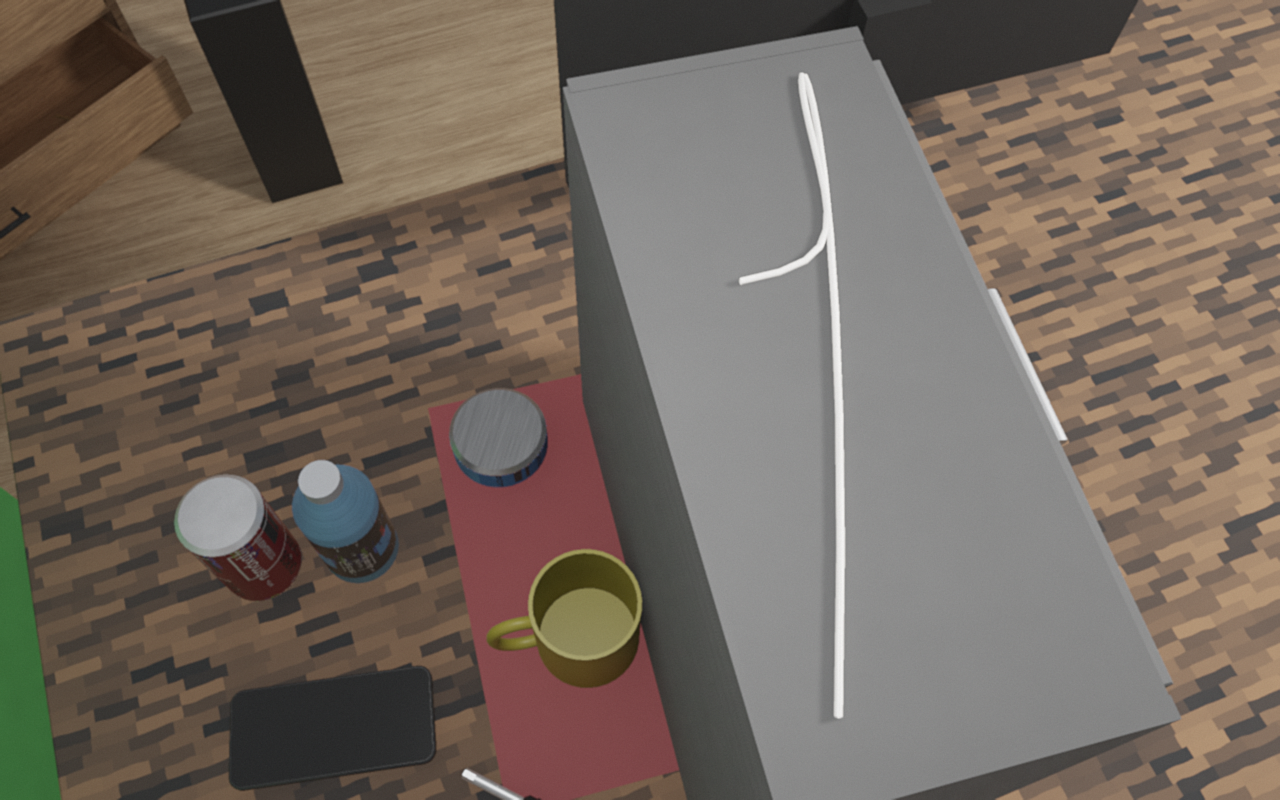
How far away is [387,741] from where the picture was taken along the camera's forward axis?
2.838 feet

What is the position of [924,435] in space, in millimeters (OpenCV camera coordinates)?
(142, 18, 550)

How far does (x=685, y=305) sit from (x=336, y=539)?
39.3 cm

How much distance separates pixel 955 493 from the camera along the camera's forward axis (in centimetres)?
53.6

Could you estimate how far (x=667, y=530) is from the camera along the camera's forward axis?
2.033ft

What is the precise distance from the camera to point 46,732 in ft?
3.92

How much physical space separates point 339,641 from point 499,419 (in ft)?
0.75

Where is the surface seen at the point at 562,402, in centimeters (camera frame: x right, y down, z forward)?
(-7.1, 0.2, 101.2)

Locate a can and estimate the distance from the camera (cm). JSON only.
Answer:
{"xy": [238, 537], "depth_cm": 82.0}

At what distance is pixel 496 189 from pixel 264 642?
494 millimetres

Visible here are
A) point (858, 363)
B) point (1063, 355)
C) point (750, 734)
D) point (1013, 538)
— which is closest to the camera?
point (750, 734)

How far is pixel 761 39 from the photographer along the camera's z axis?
0.88m

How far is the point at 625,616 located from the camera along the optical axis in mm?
918

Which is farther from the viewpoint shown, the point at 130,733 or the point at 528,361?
the point at 528,361

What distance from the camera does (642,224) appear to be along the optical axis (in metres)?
0.61

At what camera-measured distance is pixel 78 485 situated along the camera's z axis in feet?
3.17

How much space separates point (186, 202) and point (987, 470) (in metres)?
1.99

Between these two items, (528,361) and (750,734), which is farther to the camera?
(528,361)
